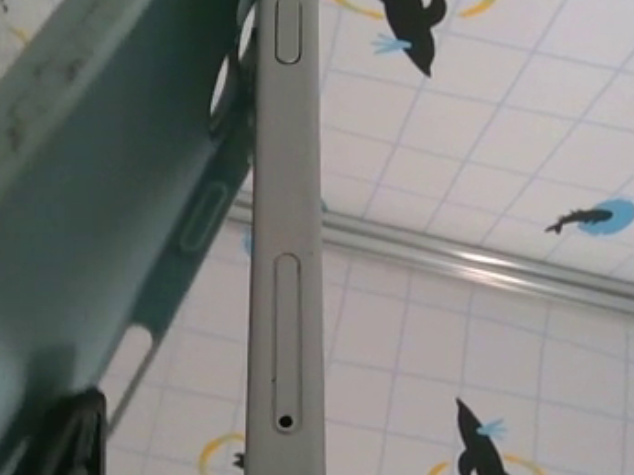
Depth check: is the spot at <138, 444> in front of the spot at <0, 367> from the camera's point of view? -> No.
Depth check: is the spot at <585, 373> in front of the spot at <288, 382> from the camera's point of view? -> No.
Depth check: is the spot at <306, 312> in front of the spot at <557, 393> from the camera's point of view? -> Yes.
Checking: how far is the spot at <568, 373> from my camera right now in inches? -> 33.0 inches.
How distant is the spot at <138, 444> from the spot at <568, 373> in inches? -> 19.4 inches.
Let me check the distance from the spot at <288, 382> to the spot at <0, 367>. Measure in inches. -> 2.2 inches.
